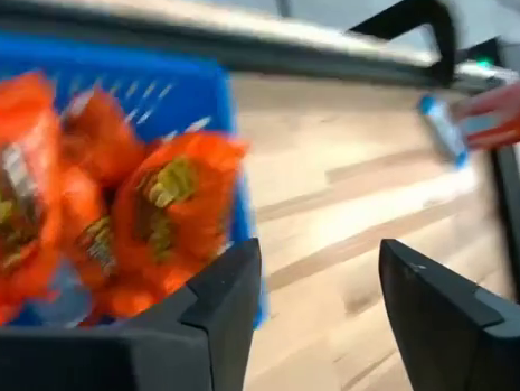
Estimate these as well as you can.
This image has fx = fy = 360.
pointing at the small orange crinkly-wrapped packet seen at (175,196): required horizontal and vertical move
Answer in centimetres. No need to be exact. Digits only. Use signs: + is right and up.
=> (-5, +1)
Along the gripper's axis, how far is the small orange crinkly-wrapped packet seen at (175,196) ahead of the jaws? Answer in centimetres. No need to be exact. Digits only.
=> 3
